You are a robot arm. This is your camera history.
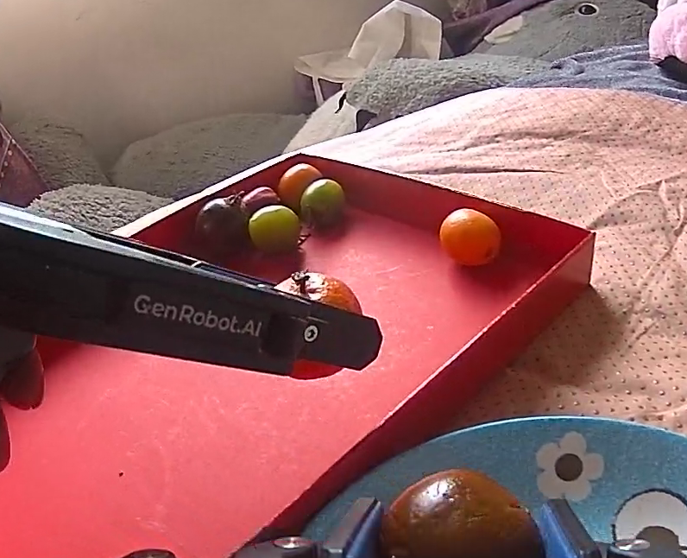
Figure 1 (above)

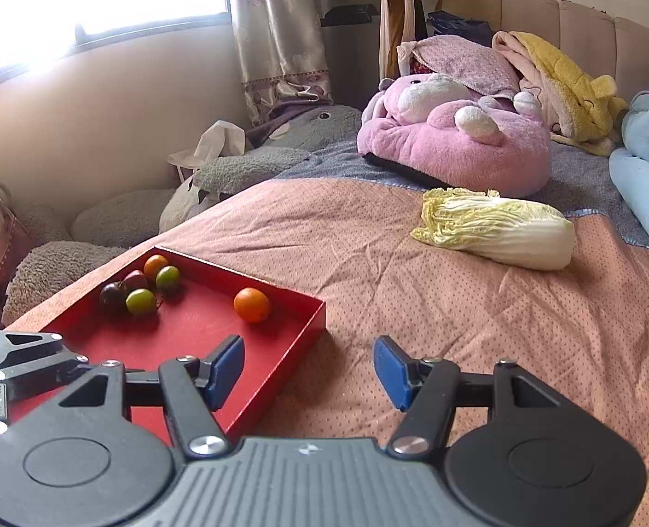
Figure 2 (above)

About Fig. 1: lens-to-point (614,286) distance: 33.3 centimeters
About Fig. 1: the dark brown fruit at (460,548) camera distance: 11.4 centimeters
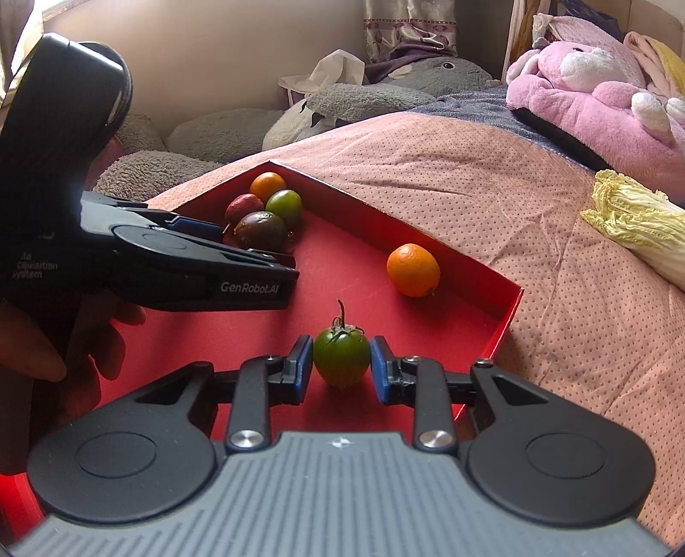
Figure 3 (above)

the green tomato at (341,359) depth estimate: 12.8 centimeters
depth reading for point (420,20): 100.8 centimeters
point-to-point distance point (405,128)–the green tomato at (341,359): 34.1 centimeters
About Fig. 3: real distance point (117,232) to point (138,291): 2.2 centimeters
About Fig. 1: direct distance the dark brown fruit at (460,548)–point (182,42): 134.0 centimeters
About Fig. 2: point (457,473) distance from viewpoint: 4.7 centimeters
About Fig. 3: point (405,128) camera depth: 37.8 centimeters
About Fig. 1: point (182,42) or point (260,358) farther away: point (182,42)
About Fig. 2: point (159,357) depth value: 28.7 centimeters
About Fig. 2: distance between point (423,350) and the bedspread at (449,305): 5.9 centimeters
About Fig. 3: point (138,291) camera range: 9.0 centimeters
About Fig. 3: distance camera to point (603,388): 15.0 centimeters
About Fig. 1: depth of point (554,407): 26.1 centimeters
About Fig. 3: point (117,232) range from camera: 8.8 centimeters
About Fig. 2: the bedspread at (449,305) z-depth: 32.4 centimeters
